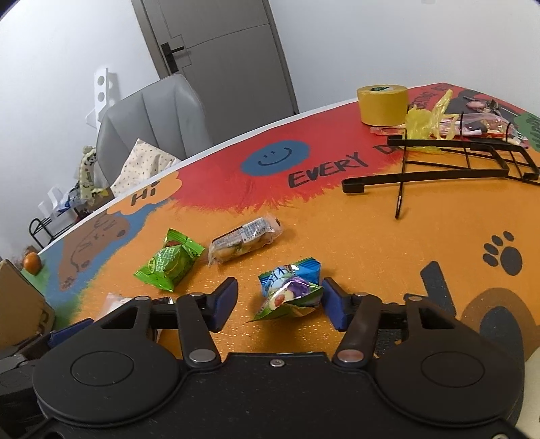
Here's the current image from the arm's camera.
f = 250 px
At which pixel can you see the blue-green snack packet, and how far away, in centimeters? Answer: (290,292), 12.6 cm
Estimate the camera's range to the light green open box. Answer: not found
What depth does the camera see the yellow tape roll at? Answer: 30.4 cm
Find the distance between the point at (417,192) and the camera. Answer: 21.1 cm
